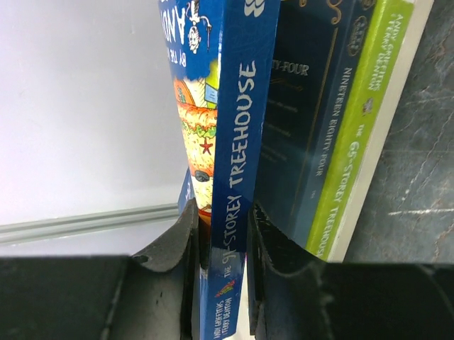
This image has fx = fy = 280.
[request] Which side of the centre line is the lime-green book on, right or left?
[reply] right
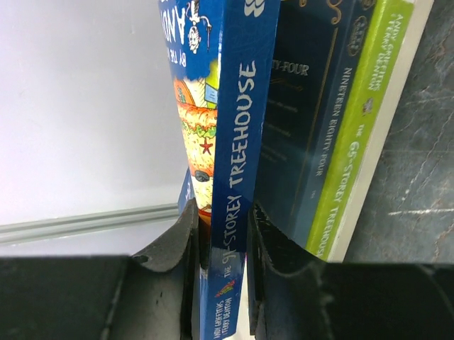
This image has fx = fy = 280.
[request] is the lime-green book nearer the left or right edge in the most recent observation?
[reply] right
